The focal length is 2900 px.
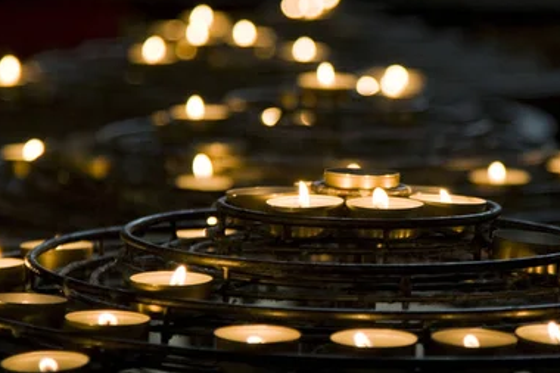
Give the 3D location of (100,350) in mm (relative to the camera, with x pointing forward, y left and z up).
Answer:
(4394, 271, -247)

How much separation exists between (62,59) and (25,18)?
11.7 feet

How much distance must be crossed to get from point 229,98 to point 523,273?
4.93m

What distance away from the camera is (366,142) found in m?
8.29

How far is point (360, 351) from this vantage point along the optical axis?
13.8 feet

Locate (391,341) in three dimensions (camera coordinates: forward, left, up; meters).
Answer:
(4.33, -0.17, -0.23)

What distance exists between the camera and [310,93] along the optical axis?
8648 mm

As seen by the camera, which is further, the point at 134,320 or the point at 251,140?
the point at 251,140

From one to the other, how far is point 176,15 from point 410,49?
749cm

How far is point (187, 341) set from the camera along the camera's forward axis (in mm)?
4902

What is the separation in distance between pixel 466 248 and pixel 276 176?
2772 millimetres

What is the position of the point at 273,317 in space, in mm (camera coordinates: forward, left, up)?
(4473, 10, -202)

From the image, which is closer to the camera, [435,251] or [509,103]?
[435,251]

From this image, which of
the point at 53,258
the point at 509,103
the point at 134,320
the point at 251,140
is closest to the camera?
the point at 134,320

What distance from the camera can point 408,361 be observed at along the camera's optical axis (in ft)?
13.2

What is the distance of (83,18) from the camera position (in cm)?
1678

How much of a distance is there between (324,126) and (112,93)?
101 inches

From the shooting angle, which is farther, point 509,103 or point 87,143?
point 509,103

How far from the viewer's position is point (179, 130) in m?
8.45

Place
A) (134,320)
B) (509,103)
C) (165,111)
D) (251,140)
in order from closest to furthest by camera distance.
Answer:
(134,320) → (251,140) → (165,111) → (509,103)

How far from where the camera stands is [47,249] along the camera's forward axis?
16.9ft

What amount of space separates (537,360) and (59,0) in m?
12.6

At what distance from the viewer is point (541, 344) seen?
4.34 meters
